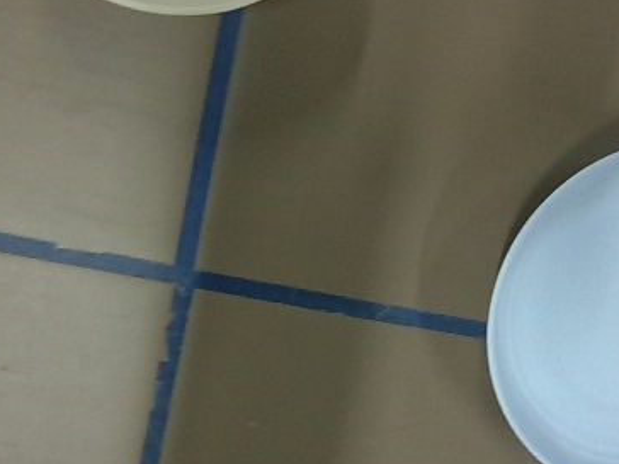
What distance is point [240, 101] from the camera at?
388 millimetres
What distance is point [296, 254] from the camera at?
407 millimetres
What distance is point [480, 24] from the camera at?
389 millimetres
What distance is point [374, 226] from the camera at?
407 millimetres
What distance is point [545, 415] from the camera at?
426 millimetres
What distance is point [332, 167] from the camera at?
399 millimetres
